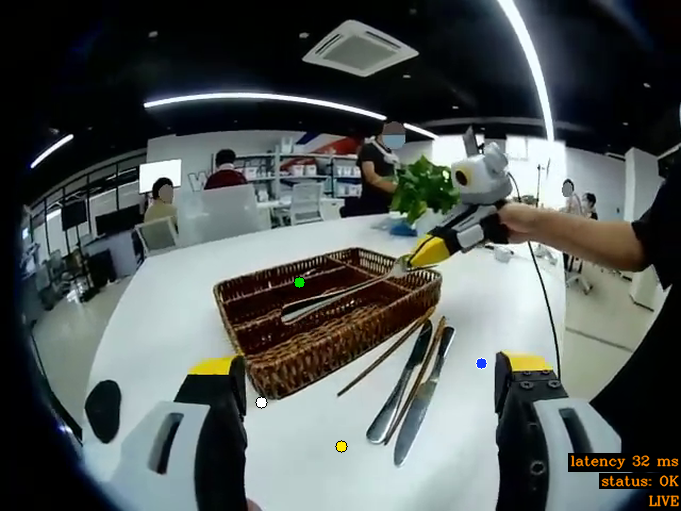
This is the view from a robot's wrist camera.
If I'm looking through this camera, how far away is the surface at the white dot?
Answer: 187 mm
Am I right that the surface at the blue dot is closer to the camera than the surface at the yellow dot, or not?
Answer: no
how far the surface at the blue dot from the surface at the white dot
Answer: 266 mm
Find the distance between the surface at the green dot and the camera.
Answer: 376 mm
